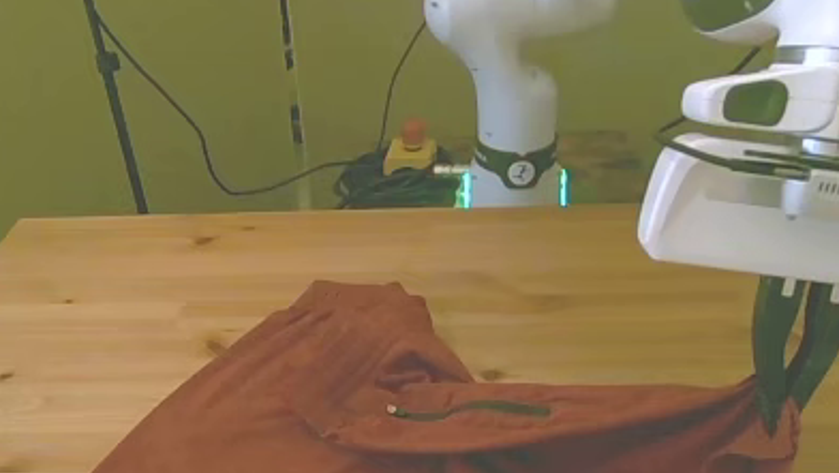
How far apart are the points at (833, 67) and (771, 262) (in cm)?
10.8
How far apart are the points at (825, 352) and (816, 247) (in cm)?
6.4
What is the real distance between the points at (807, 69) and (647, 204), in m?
0.11
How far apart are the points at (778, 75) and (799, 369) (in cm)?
16.9
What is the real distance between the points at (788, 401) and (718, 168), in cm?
14.6
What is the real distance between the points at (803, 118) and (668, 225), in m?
0.09
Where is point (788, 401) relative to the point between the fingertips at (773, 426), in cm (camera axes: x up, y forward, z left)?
1.7, -1.3, -0.3
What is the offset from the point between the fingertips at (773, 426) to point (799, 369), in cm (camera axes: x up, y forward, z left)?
3.7, -2.0, -0.6
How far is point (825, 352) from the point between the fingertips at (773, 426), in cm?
5.7
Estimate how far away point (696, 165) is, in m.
0.46
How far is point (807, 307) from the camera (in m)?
0.48
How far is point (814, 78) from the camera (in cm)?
42.7
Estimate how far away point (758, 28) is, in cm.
50.0
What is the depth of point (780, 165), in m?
0.46
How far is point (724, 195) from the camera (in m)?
0.46
